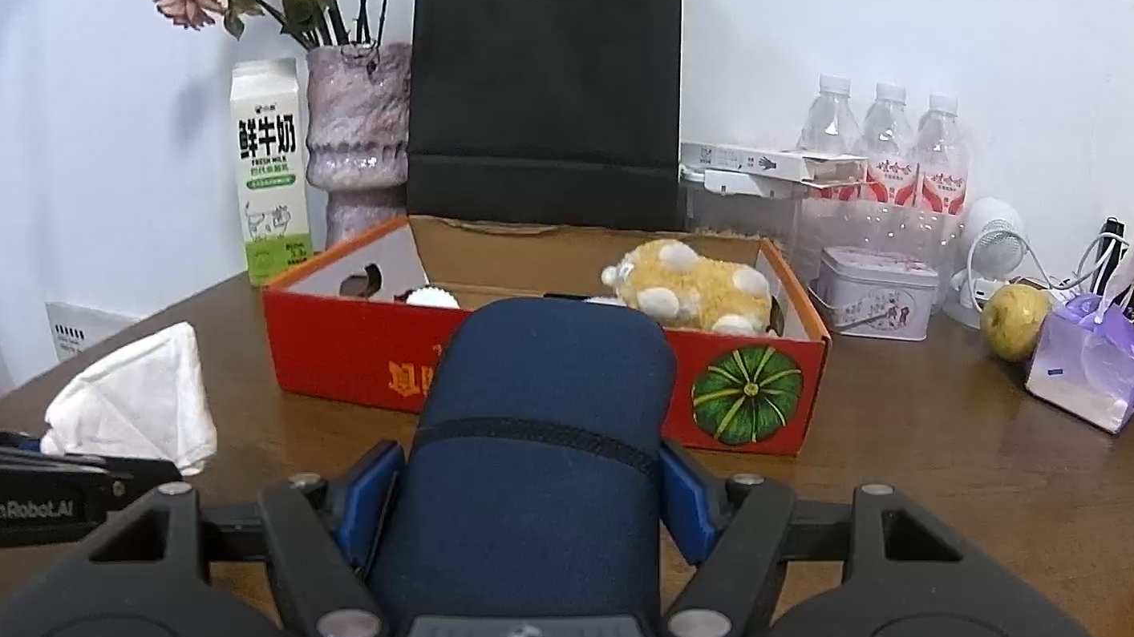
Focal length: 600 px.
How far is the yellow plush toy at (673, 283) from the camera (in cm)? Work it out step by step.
Physical span ≈ 10.2 cm
Edges: (615, 263), (771, 318)
Span in the image = √((771 − 615)² + (318 − 263)²) = 165 px
Distance = focal length × physical span / span in the image = 600 × 10.2 / 165 = 37.1 cm
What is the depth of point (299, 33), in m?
0.530
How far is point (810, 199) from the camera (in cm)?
51.5
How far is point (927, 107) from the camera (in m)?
0.495
